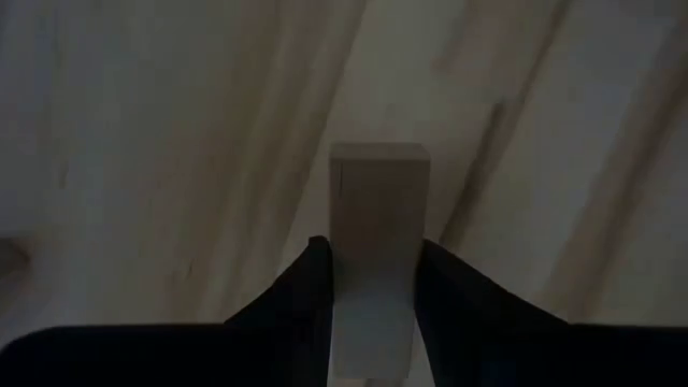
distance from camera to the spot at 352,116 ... 131 mm
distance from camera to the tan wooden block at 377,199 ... 86 mm
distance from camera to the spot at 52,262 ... 133 mm
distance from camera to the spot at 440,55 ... 128 mm
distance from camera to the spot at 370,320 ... 98 mm
